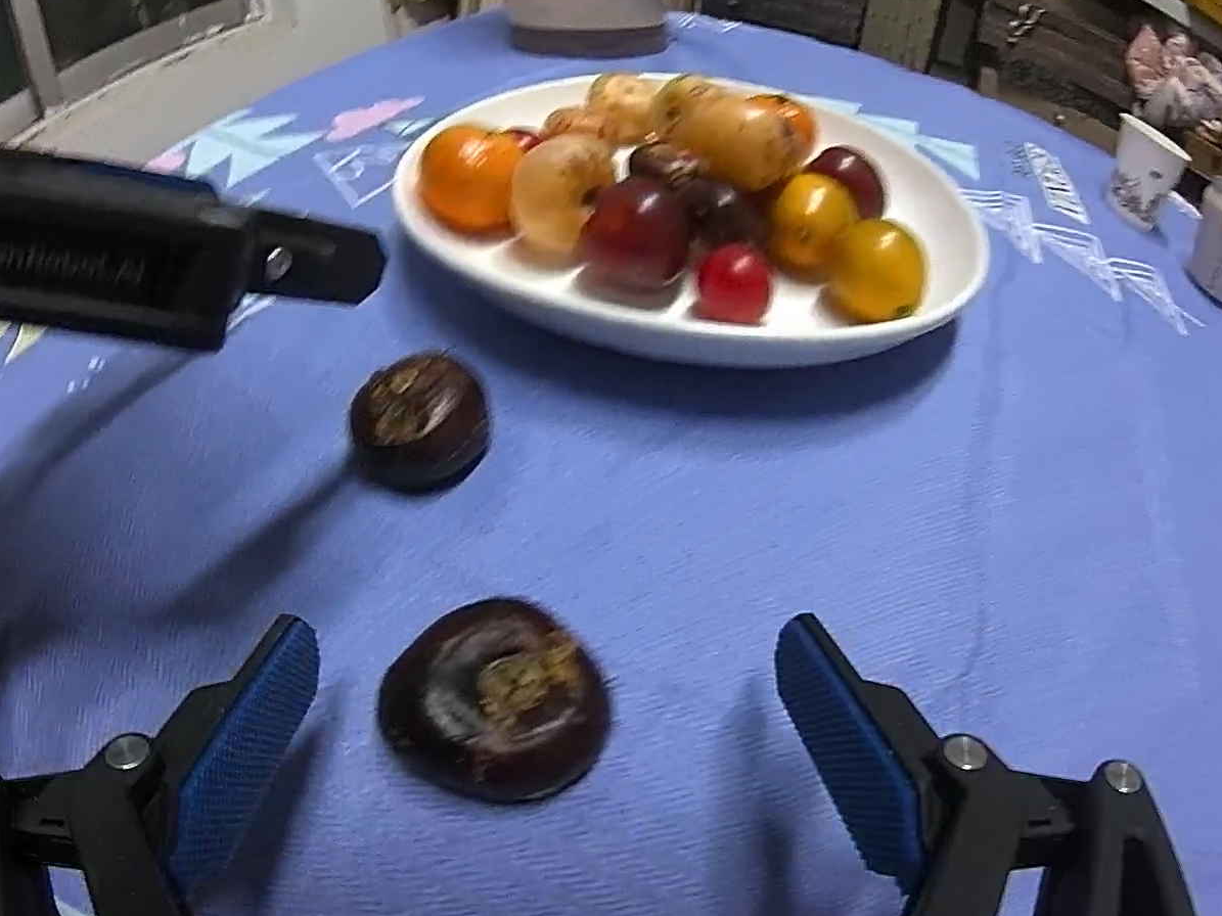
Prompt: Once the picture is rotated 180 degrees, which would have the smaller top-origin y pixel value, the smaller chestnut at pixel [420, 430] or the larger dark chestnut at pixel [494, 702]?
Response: the larger dark chestnut

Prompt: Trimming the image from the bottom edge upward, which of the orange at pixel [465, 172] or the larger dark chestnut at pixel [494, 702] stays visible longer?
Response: the orange

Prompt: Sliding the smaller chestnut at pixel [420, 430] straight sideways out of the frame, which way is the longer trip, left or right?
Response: right

